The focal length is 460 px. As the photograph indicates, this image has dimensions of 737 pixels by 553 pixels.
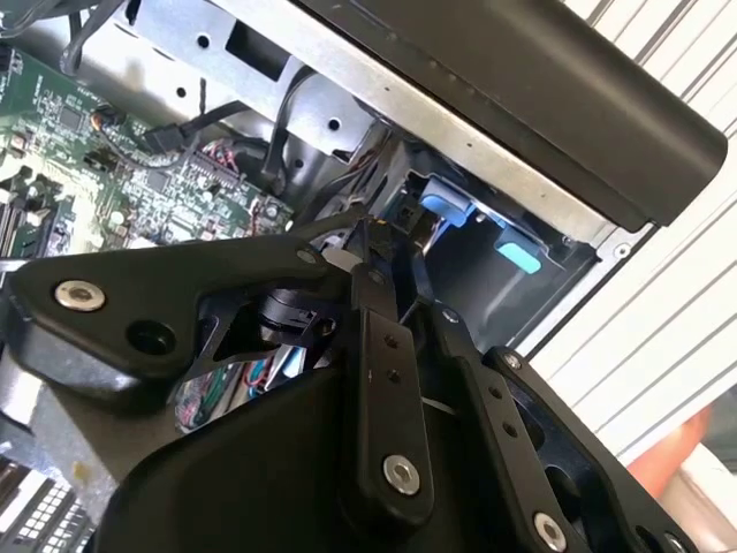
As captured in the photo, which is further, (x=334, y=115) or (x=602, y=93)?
(x=334, y=115)

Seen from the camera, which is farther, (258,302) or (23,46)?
(23,46)

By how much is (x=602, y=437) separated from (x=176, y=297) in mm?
443

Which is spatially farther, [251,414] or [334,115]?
[334,115]

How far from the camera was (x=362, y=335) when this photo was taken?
90mm

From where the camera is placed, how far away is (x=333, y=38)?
0.118 metres

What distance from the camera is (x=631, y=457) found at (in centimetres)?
42.7

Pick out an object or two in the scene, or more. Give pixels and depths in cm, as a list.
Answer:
- blue handles [448, 212]: 14.9 cm

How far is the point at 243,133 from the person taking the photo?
0.283m

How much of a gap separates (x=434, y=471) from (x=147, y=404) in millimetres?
46

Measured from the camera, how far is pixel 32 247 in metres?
0.299

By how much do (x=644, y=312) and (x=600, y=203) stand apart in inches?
10.40

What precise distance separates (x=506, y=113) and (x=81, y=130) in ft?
0.867

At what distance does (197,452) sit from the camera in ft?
0.201

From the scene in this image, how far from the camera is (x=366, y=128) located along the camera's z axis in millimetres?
196

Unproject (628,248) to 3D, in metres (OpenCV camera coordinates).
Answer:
(0.083, -0.009, 0.144)

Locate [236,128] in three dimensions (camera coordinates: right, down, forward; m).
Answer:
(-0.081, -0.091, 0.282)

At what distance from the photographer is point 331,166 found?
298 mm
